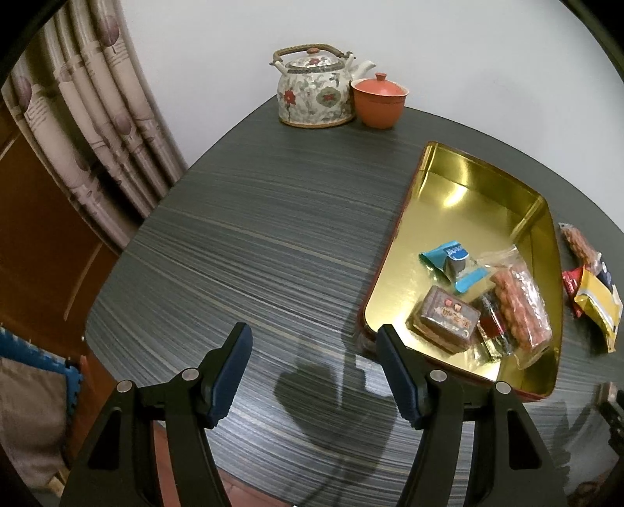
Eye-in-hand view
Please report the distance between the lens and the surface at 227,129. A rough figure will do. Reply in plain English.
The surface at 227,129 sits 587 millimeters from the camera.
does the brown box located at 443,318 sit closer to the lens than the floral teapot located at 312,94 does
Yes.
What's the as-the-crow-flies distance from the floral teapot located at 312,94 to the brown box located at 443,318? A rough figure will do. Reply in plain English.
The segment joining the floral teapot located at 312,94 and the brown box located at 443,318 has a length of 319 millimeters.
